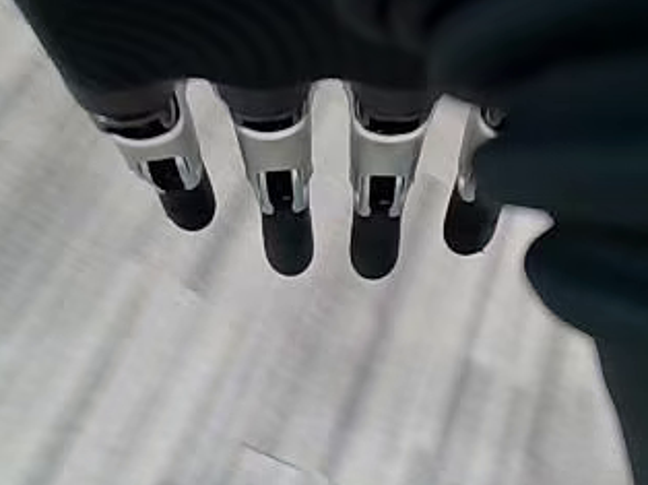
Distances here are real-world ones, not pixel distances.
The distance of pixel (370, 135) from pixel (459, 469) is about 57.4 cm.
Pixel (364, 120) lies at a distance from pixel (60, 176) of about 56.1 cm.
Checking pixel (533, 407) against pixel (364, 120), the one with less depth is pixel (364, 120).
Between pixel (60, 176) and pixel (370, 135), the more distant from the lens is pixel (60, 176).
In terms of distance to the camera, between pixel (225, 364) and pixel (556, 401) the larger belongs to pixel (556, 401).
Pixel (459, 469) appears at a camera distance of 64.9 cm.
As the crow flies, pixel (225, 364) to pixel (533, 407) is 35.8 cm.
